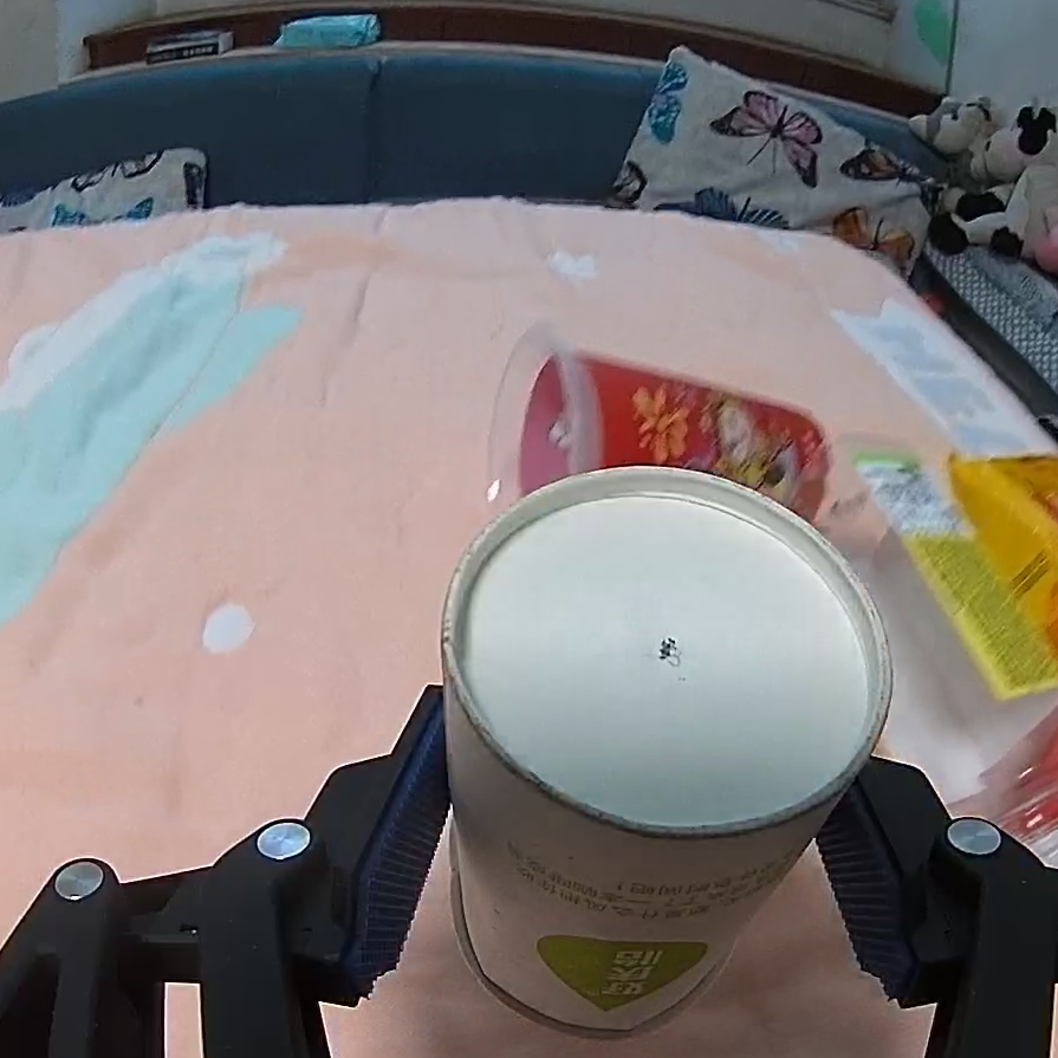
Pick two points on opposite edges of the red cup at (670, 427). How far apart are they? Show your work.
True size ≈ 12.0 cm
Edges: (513, 414), (825, 440)
Apparent size = √((825 − 513)² + (440 − 414)²) = 313 px
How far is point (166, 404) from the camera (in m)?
0.309
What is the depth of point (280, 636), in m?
0.227
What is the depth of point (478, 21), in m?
1.226
